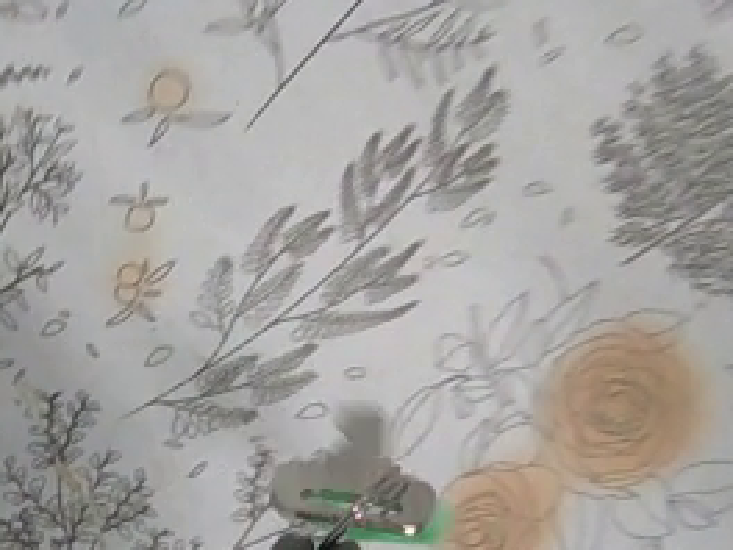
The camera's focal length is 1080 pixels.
Find the distance between point [417, 318] and the camera. (in cm) Format: JSON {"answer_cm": 24.9}
Please give distance of the small green-headed key at [378, 501] from point [465, 181]. (in cm) Format: JSON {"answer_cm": 7.6}
the depth at the small green-headed key at [378, 501]? (in cm) Format: JSON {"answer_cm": 24.8}
